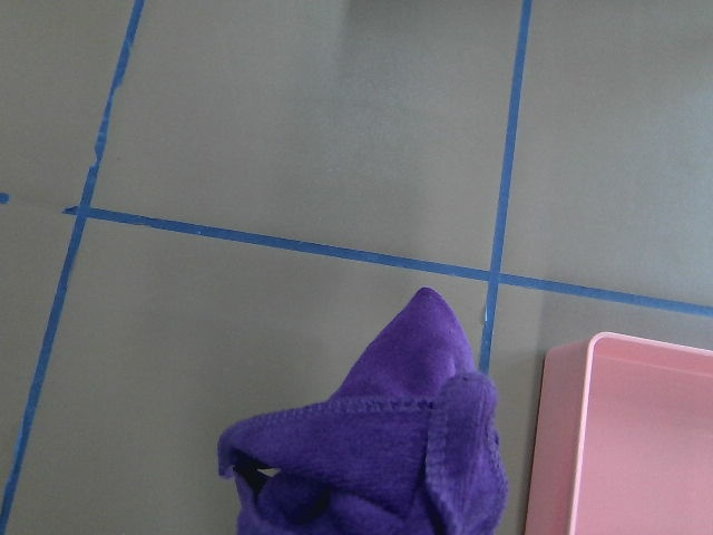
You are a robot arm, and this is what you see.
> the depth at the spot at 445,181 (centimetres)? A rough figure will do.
Around 52 centimetres.
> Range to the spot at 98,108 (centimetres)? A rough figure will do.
Around 52 centimetres.
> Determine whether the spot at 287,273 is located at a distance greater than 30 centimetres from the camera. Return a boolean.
True
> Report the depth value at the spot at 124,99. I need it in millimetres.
Around 520 millimetres.
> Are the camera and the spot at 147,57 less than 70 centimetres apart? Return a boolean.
True
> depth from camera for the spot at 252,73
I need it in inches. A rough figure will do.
Around 21 inches.
